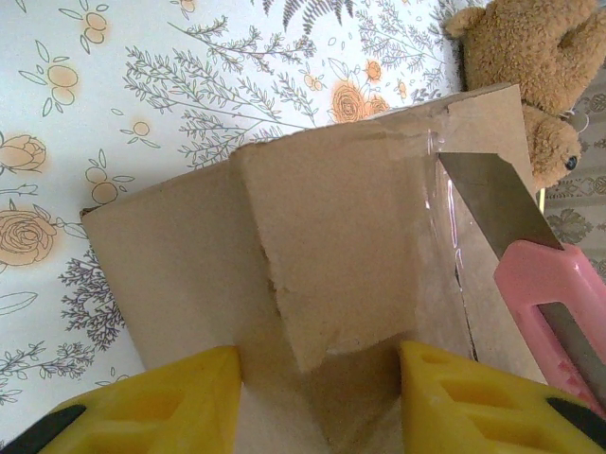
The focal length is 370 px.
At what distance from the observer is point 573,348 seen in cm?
9.3

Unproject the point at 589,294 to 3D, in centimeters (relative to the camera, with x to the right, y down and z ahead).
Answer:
(6.5, 1.5, 8.4)

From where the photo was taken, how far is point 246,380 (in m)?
0.09

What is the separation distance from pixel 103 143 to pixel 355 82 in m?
0.22

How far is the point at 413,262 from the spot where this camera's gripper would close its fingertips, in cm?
3.6

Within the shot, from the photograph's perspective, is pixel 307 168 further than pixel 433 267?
No

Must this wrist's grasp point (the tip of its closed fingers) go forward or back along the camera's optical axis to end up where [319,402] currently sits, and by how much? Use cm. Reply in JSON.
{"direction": "back", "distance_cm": 1.9}

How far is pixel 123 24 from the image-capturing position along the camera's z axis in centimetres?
20.5

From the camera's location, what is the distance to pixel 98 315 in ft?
0.63

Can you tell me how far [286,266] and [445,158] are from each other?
0.199 feet

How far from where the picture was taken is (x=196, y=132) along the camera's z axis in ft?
0.76

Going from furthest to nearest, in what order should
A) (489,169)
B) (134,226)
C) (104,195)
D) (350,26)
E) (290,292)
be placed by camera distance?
(350,26)
(104,195)
(134,226)
(489,169)
(290,292)

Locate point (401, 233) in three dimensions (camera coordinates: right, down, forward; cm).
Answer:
(2.4, 0.1, 9.2)

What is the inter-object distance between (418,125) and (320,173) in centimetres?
3.8

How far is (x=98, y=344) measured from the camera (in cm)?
19.1

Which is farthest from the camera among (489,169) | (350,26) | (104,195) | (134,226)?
(350,26)

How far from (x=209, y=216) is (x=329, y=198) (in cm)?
2.6

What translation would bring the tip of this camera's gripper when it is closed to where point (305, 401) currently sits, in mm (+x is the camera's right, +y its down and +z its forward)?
(-2, 1, -19)

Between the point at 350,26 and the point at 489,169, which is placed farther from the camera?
the point at 350,26

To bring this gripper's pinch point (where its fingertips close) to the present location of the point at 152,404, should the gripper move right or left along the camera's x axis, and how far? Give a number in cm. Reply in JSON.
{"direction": "left", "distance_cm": 3.3}

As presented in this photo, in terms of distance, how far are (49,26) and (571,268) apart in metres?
0.24

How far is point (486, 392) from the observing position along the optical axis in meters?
0.07

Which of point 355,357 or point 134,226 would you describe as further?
point 134,226

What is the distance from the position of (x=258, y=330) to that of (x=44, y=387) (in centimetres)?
16.1

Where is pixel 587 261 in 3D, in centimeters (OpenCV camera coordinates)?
(6.7, 0.8, 8.7)

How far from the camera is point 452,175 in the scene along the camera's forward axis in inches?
4.15

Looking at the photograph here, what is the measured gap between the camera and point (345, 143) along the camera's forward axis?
8.0cm
